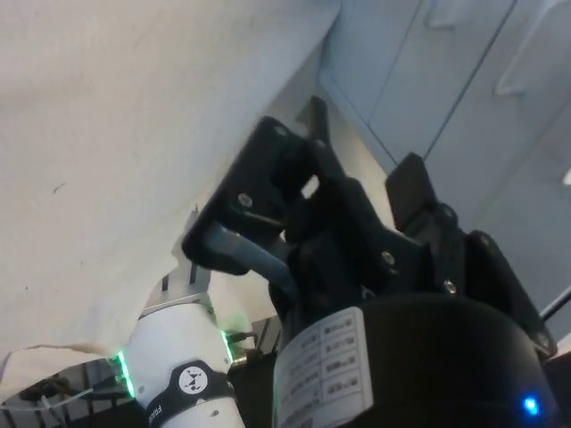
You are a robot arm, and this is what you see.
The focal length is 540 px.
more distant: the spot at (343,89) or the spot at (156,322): The spot at (156,322).
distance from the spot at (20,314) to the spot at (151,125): 31.3 cm.
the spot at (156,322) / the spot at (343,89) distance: 42.0 cm.
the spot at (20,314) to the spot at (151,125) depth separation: 14.0 cm.
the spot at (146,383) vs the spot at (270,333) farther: The spot at (270,333).
